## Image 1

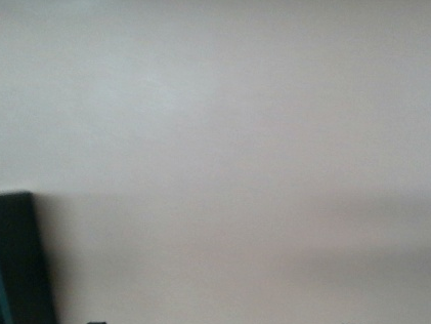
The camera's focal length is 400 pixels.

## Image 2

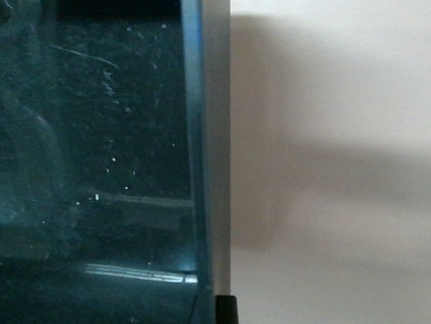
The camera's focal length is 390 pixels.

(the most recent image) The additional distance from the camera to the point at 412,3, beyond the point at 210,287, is 9.9cm.
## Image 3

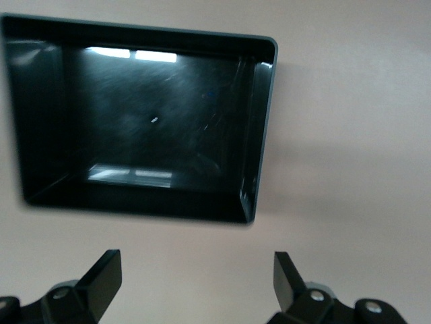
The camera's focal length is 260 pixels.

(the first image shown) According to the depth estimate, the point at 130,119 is 55.1cm from the camera.
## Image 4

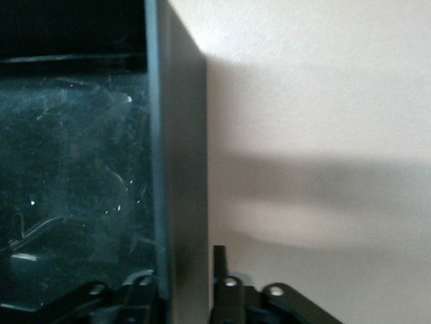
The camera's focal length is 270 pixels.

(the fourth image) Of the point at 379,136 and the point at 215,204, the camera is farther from the point at 215,204.
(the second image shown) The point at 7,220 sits 23.3cm from the camera.
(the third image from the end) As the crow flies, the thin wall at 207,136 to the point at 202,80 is 1.4cm.
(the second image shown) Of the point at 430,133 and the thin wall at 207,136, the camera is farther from the point at 430,133.
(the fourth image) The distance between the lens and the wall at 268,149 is 17.9cm.
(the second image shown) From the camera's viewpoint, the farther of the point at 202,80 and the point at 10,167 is the point at 10,167.
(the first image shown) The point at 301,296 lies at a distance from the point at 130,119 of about 33.3cm.
